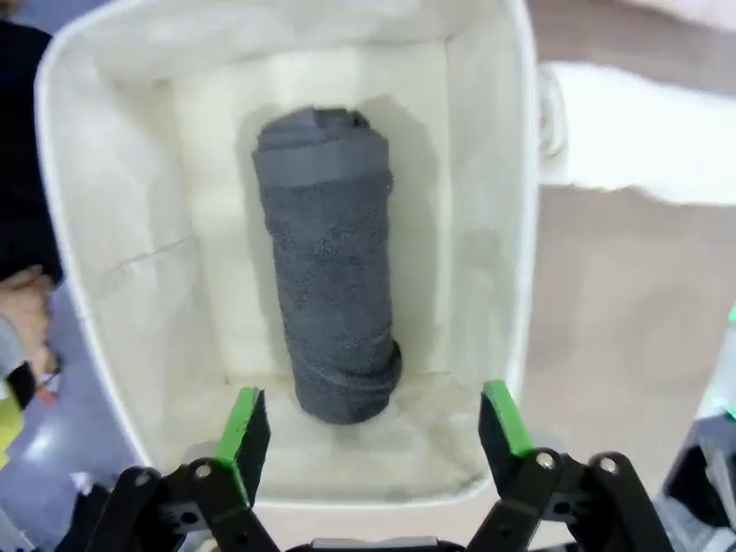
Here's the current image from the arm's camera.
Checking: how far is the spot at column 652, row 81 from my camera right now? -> About 25.1 cm.
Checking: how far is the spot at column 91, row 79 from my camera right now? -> About 16.6 cm.
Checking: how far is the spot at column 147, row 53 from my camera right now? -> About 18.6 cm.
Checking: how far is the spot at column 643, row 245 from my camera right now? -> About 30.4 cm.
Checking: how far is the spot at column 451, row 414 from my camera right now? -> About 29.2 cm.
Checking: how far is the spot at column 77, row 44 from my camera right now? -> About 13.7 cm.
